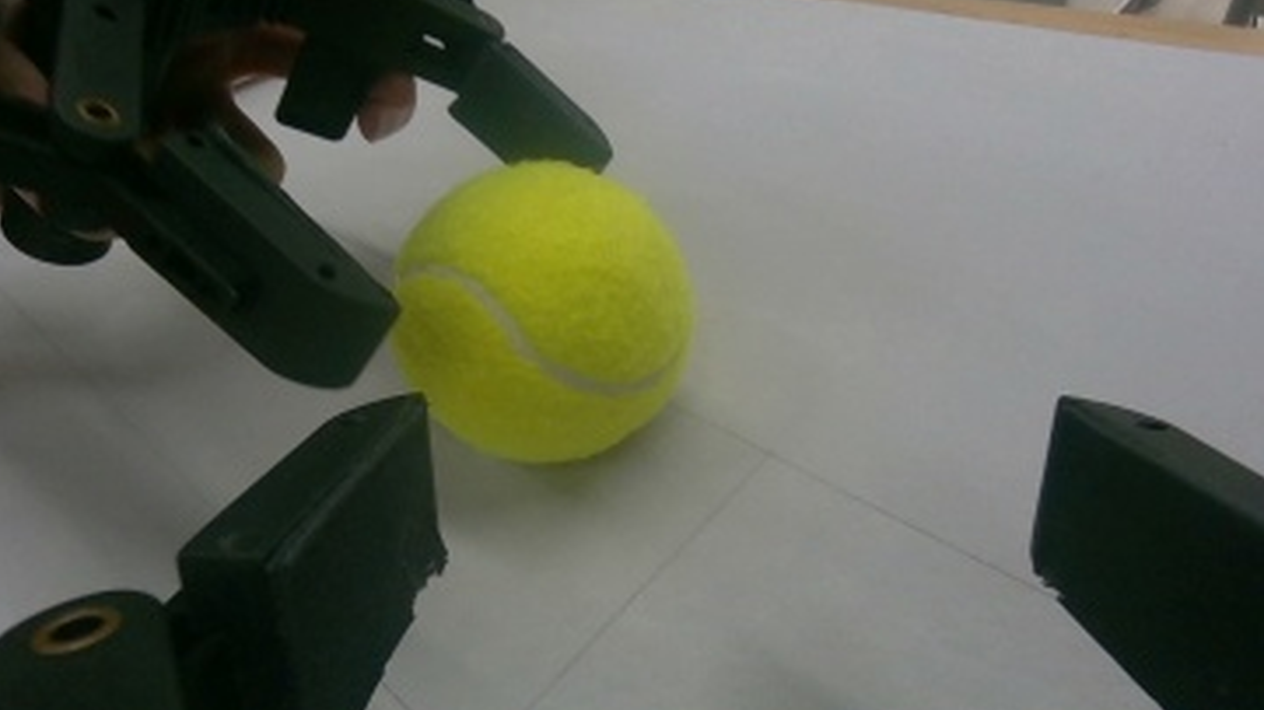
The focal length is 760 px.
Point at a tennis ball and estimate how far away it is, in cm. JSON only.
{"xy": [544, 285], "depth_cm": 14.2}
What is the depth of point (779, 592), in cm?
15.3
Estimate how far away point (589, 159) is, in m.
0.204
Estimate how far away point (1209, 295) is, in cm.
20.9
